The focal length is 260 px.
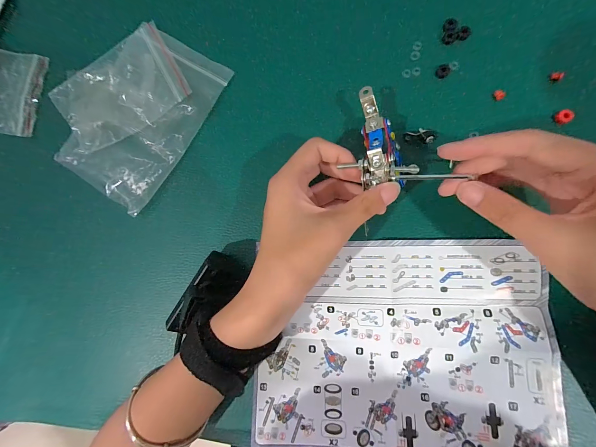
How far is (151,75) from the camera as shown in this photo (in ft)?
0.83

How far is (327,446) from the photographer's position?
0.21 m

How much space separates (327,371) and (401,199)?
0.16 metres

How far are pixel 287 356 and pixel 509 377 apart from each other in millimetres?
170

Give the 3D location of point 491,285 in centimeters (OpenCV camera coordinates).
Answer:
(15.0, 4.8, 20.5)

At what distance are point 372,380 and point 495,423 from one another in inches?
3.56

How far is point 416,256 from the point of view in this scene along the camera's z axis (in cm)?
21.5

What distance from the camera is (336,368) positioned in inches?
8.68

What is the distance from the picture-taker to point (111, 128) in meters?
0.25

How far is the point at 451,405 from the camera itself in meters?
0.20

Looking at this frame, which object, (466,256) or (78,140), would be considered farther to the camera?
(78,140)

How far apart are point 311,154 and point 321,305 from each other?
12.3cm

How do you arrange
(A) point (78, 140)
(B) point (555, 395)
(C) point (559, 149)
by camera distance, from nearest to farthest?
(C) point (559, 149) → (B) point (555, 395) → (A) point (78, 140)

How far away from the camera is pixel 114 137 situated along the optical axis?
0.26 metres

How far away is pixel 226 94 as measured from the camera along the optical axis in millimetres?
253

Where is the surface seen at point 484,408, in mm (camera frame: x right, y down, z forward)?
(140, 140, 199)

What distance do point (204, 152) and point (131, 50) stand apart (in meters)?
0.12

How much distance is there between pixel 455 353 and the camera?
0.672ft

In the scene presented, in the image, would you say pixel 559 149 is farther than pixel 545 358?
No

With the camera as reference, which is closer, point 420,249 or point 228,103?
point 420,249

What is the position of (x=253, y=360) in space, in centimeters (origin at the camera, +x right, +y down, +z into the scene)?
(-3.2, 9.8, 18.8)

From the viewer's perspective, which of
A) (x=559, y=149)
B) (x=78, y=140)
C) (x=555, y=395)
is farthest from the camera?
(x=78, y=140)

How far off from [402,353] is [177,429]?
17.6cm
